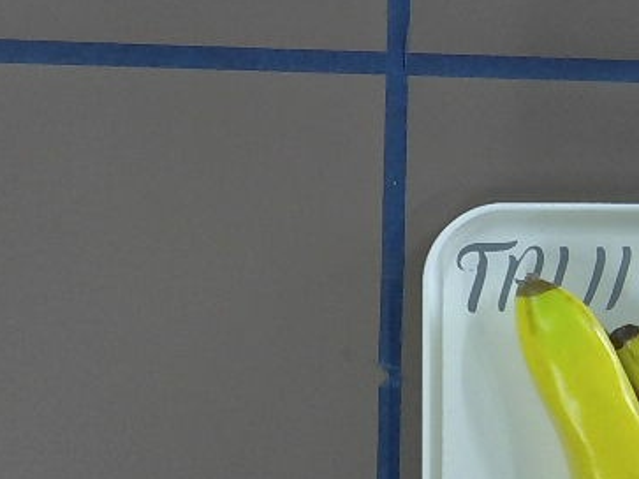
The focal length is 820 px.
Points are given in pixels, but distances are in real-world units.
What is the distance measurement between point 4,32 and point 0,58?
0.011 meters

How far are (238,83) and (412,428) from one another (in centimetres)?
16.9

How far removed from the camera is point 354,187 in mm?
355

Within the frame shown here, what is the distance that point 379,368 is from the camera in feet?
1.184

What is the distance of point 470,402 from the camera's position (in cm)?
36.3

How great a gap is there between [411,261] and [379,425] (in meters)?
0.073

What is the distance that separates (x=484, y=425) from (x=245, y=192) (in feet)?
0.480

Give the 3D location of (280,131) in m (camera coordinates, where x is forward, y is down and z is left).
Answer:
(0.351, -0.047, 0.017)

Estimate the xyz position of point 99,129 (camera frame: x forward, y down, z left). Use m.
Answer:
(0.344, -0.047, 0.093)

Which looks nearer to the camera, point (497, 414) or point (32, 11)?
point (32, 11)

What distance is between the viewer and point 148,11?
34.3cm

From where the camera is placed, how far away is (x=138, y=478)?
35.4 cm

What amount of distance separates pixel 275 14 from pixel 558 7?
0.125 m

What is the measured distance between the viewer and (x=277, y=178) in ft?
1.155

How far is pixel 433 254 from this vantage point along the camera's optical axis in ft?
1.152

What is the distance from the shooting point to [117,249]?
0.348 m

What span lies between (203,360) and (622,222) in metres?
0.193

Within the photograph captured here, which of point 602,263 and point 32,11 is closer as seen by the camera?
point 32,11

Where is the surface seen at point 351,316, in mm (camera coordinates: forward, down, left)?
(358, 33, -14)

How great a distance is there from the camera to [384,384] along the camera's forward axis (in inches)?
14.24
